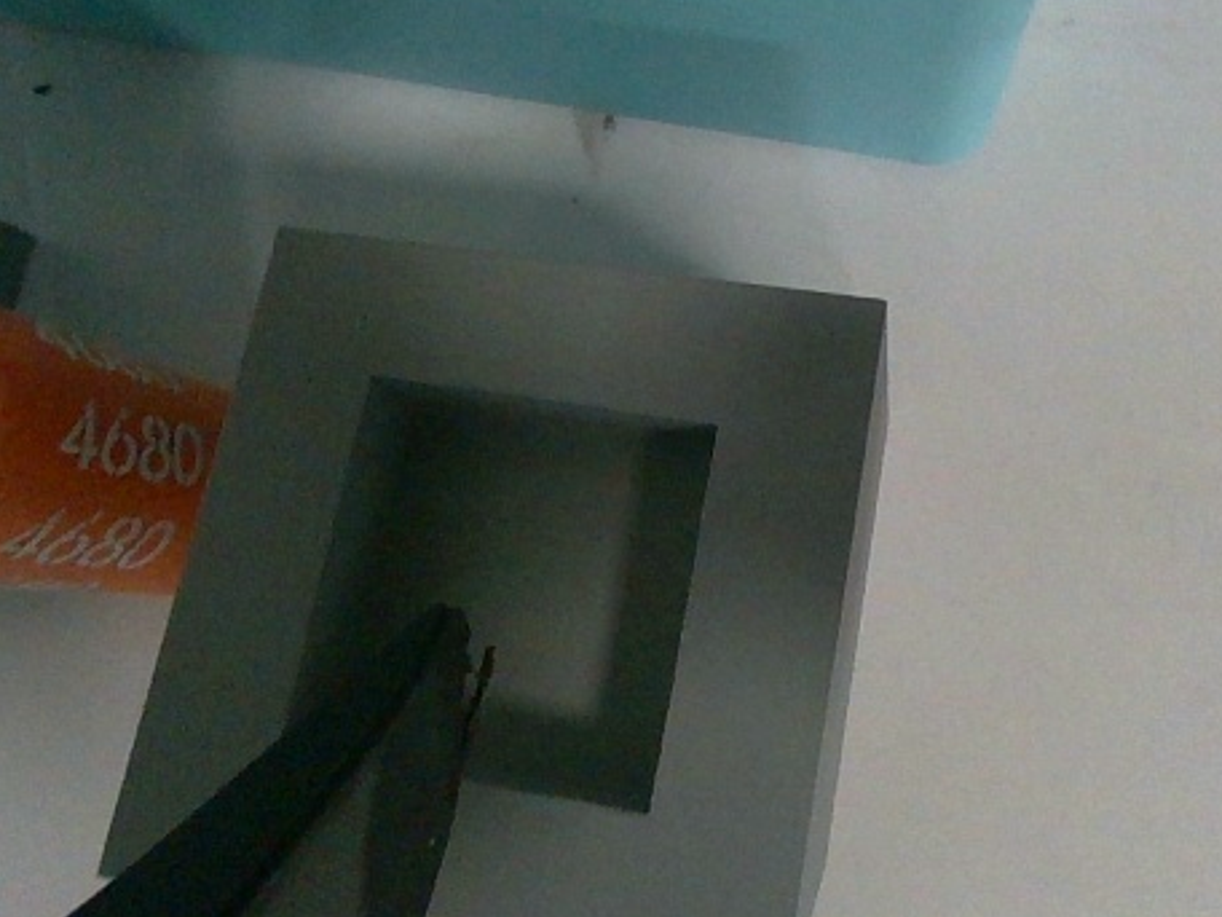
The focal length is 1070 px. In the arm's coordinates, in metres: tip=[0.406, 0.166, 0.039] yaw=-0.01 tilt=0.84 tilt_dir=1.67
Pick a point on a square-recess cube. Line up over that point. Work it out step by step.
Square-recess cube: at (757, 577)
Where the gripper would land: (864, 643)
Offset right in the image ≈ -0.014 m
Offset up in the image ≈ 0.009 m
Image right, in the arm's axes = (cos(yaw), sin(yaw)) = (cos(-0.01), sin(-0.01)) = (1.000, -0.010)
Image up, in the arm's axes = (-sin(yaw), cos(yaw)) = (0.010, 1.000)
Move = offset right · image right + offset up · image up = -0.014 · (1.000, -0.010) + 0.009 · (0.010, 1.000) = (-0.014, 0.009) m
Goal = tip + move = (0.406, 0.166) + (-0.014, 0.009) = (0.392, 0.175) m
Distance to move = √((-0.014)² + 0.009²) = 0.017 m
Lined up already (within 0.02 m)? 0.017 < 0.02, so yes
